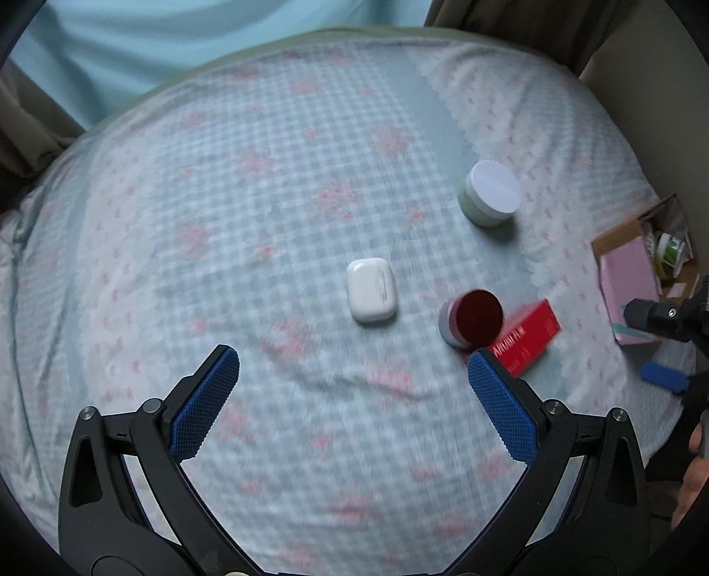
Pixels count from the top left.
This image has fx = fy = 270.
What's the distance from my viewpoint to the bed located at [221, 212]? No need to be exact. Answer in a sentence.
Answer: From the lens, the bed located at [221, 212] is about 28 cm away.
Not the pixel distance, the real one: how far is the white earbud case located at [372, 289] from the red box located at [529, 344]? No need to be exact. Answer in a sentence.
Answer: A string stretched from the white earbud case located at [372, 289] to the red box located at [529, 344] would measure 16 cm.
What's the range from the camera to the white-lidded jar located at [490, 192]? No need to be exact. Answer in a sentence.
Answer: From the viewpoint of this photo, the white-lidded jar located at [490, 192] is 26 cm away.
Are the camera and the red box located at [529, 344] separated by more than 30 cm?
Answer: Nope
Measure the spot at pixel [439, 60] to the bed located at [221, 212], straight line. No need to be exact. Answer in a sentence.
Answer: A string stretched from the spot at pixel [439, 60] to the bed located at [221, 212] would measure 45 cm.
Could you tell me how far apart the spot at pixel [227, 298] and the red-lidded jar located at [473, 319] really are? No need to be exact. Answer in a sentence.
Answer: In the real scene, the spot at pixel [227, 298] and the red-lidded jar located at [473, 319] are separated by 23 cm, point to point.
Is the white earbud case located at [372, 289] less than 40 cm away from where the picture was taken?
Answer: Yep
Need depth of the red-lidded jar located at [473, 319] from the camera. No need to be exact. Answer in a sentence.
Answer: The z-distance from the camera to the red-lidded jar located at [473, 319] is 23 cm.
